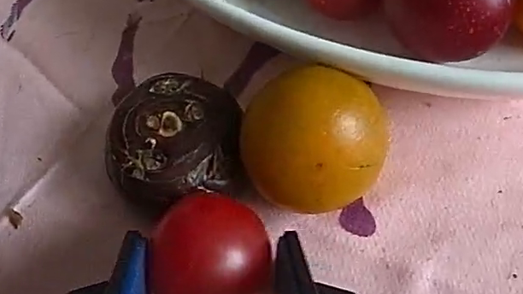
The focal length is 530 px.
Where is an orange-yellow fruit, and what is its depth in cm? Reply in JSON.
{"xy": [313, 138], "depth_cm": 11.7}
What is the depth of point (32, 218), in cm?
15.3
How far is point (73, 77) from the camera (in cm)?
18.7
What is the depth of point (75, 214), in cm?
15.1
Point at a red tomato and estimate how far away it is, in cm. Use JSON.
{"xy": [210, 258], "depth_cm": 11.2}
